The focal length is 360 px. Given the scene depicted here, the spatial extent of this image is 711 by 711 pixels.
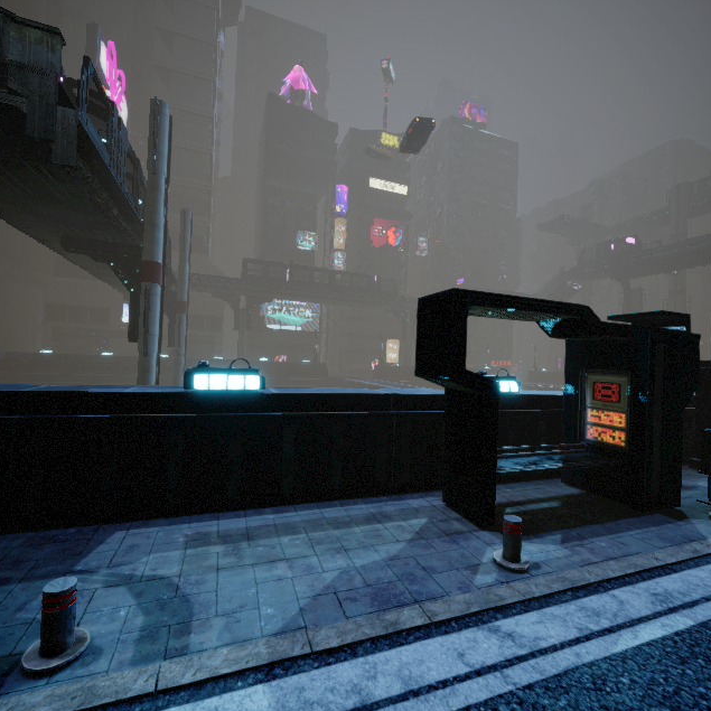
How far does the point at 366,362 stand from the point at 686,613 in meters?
59.4

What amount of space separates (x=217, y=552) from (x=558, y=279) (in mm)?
66675

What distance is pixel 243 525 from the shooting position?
18.4 feet

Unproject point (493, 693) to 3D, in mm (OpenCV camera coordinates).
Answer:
(1116, 2739, 2912)

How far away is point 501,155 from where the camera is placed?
7439cm

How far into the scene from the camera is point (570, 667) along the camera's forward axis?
3.19 m

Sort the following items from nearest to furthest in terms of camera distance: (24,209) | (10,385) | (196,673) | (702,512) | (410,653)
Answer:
1. (196,673)
2. (410,653)
3. (10,385)
4. (702,512)
5. (24,209)

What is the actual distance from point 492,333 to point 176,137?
215 ft

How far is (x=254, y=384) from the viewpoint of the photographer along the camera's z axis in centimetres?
630

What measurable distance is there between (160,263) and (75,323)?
46.1 m

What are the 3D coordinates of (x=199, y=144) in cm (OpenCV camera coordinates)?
(-2522, -3415, 5795)

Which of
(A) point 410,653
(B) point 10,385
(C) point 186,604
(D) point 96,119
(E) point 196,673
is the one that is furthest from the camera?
(D) point 96,119

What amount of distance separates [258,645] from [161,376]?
148 feet

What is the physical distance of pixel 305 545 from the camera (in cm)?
507

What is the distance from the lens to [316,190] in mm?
67296

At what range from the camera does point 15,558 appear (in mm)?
4484

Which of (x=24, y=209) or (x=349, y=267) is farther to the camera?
(x=349, y=267)

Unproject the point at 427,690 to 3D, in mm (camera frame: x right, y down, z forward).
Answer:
(582, 2717, 2917)

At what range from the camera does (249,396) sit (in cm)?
632

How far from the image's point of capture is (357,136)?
2466 inches

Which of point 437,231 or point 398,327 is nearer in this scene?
point 398,327

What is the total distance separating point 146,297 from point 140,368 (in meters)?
3.51

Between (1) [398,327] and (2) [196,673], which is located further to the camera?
(1) [398,327]
